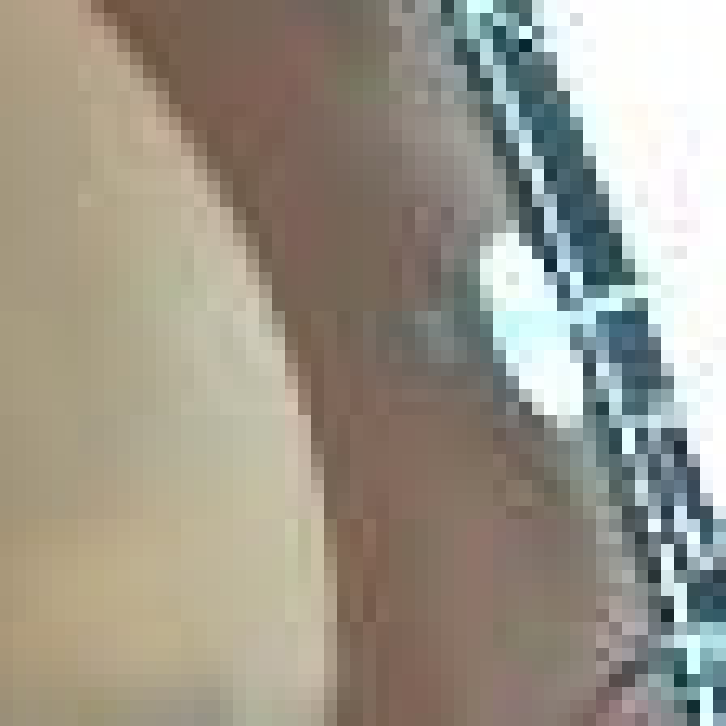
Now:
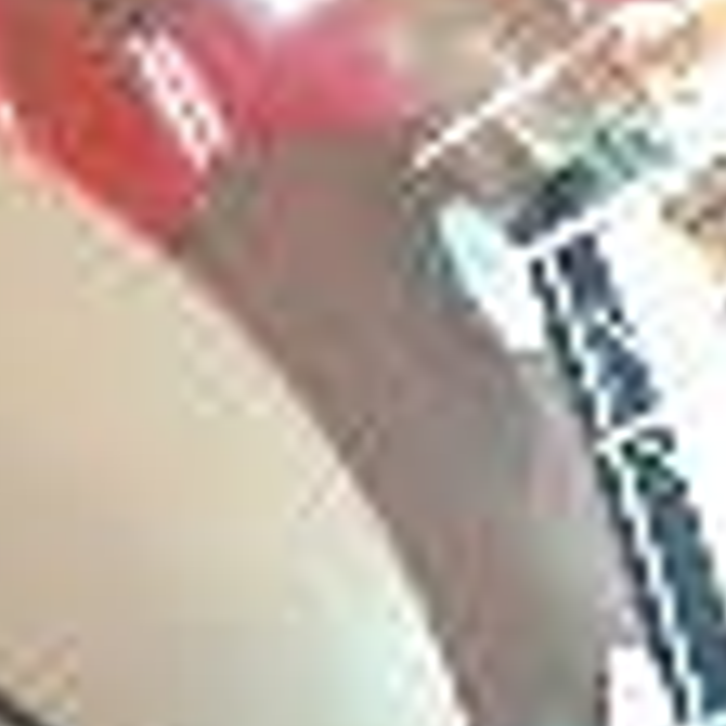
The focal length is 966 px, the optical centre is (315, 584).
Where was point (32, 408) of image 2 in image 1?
out of view
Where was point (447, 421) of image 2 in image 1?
[286, 10]
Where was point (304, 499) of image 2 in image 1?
[38, 35]
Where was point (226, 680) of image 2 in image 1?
out of view
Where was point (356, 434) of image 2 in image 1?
[183, 30]
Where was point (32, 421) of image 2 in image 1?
out of view
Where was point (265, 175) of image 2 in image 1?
out of view
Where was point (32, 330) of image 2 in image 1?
out of view
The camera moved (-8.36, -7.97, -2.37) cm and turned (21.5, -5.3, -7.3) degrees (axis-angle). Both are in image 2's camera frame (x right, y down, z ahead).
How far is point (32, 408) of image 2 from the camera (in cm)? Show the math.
In image 1: out of view, so can't triangulate
Depth ~ 54.5 cm
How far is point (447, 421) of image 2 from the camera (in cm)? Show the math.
In image 1: (286, 10)
Lens distortion: too large to triangulate
Depth ~ 276.0 cm
